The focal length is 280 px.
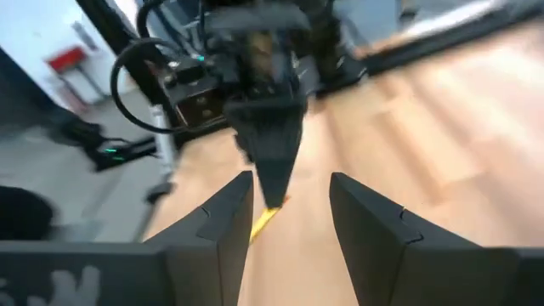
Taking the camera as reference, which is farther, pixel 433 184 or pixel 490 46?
pixel 490 46

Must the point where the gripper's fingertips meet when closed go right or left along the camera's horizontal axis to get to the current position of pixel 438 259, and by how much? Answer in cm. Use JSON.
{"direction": "right", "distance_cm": 1.9}

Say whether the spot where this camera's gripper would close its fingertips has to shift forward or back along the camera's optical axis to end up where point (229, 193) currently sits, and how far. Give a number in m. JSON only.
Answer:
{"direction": "back", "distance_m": 0.025}

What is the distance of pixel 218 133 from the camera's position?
616mm

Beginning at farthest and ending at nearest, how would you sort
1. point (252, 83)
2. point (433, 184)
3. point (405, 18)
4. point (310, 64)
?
point (405, 18)
point (310, 64)
point (433, 184)
point (252, 83)

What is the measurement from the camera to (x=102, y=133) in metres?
0.67

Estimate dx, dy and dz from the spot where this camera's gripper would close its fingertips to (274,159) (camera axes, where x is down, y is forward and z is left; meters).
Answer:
(-0.015, 0.085, 0.007)

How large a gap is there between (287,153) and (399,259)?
13.8cm

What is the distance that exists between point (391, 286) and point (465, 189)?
0.942 feet

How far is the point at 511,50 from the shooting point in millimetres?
440

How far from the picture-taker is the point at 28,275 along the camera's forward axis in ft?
0.11

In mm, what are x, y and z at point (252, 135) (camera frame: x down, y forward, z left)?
(-13, 196, 13)

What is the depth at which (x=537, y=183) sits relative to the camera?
0.868 feet

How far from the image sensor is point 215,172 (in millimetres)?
498

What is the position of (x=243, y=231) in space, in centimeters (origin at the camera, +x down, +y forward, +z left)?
(2.4, 8.6, 0.8)

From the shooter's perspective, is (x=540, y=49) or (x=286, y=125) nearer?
(x=286, y=125)

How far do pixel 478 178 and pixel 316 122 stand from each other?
0.862 ft

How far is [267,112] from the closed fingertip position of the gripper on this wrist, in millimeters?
100

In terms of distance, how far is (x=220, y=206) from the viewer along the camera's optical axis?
0.248ft

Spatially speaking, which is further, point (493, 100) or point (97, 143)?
point (97, 143)

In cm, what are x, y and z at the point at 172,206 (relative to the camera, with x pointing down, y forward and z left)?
(9.0, 46.7, 16.5)

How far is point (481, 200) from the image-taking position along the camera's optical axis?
0.27m

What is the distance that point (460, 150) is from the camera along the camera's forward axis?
1.080 feet

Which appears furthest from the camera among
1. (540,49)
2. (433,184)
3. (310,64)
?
(310,64)

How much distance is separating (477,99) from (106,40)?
62.4cm

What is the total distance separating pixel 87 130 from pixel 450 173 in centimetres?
71.6

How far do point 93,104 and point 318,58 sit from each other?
516.1cm
